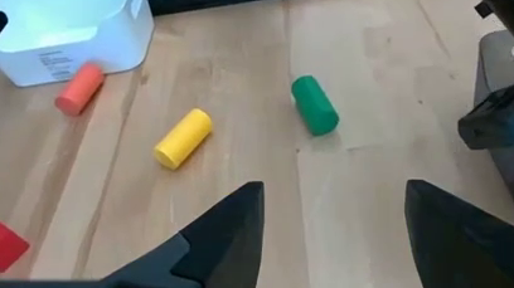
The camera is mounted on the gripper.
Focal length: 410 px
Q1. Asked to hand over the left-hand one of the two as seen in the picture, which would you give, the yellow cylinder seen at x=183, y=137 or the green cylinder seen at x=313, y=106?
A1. the yellow cylinder

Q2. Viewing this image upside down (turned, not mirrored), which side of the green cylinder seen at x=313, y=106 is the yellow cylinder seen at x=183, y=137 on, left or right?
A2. right

